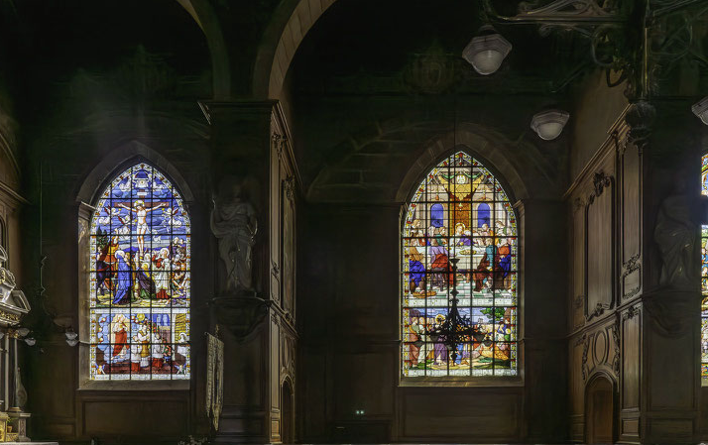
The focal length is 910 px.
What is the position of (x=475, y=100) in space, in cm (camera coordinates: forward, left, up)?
(1773, -237, 238)

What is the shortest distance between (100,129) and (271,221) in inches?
258

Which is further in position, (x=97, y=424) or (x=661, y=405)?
(x=97, y=424)

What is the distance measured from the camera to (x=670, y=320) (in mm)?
11214

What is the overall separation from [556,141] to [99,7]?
8783mm

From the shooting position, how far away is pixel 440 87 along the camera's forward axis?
17625 mm

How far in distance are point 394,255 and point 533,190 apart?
2.97m

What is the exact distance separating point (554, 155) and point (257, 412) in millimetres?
8909

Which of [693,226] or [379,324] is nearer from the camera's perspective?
[693,226]

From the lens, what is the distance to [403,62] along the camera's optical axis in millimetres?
17580

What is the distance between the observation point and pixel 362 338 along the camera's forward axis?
17.1 meters

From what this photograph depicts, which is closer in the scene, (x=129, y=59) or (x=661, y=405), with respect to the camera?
(x=661, y=405)

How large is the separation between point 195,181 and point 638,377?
29.1 ft

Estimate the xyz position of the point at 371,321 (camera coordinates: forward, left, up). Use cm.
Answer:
(1719, -33, -187)

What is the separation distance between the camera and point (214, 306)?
11378mm

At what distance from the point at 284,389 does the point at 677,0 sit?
972cm

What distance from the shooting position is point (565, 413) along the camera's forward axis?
1673 centimetres

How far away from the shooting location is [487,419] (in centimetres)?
1692

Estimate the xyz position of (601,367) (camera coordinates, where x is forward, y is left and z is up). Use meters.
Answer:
(13.86, -3.77, -2.21)

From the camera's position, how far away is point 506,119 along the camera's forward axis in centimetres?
1764

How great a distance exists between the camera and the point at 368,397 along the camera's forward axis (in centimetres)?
1692
